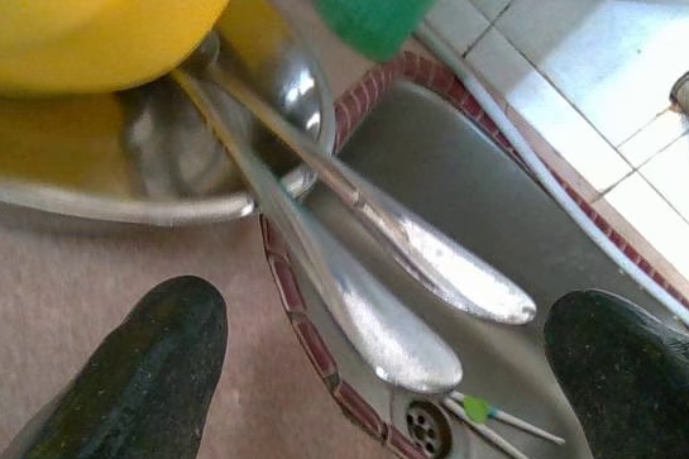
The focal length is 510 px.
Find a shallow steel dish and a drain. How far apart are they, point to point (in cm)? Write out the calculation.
Shallow steel dish: pixel (87, 196), depth ≈ 9.6 cm
Drain: pixel (429, 426), depth ≈ 39.5 cm
Offset in the image plane ≈ 17.3 cm
Depth offset = 39.5 - 9.6 = 29.9 cm
Straight-line distance = √(offset in the image plane² + depth offset²) = √(17.3² + 29.9²) = 34.5 cm
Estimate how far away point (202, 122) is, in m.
0.136
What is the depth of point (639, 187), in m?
0.474
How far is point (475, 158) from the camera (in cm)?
40.5
